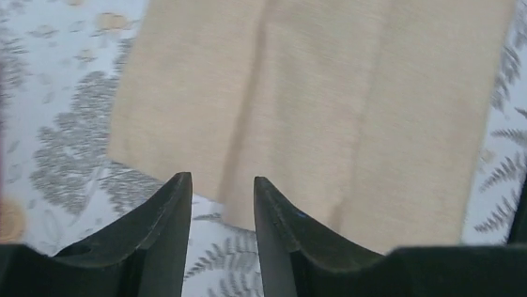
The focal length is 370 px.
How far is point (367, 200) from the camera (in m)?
0.257
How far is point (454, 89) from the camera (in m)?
0.267
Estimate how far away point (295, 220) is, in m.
0.094
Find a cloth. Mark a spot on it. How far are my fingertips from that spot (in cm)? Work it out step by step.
Where the fingertips would meet: pixel (221, 183), depth ≈ 14.9 cm
Cloth: pixel (326, 79), depth ≈ 25.1 cm
Forward = object depth - fingertip depth = 25.1 - 14.9 = 10.2 cm
Right of the fingertips ≈ 7.1 cm
Down from the fingertips ≈ -5.8 cm
Straight-line distance = sqrt(forward^2 + right^2 + down^2) = sqrt(10.2^2 + 7.1^2 + (-5.8)^2) = 13.7 cm
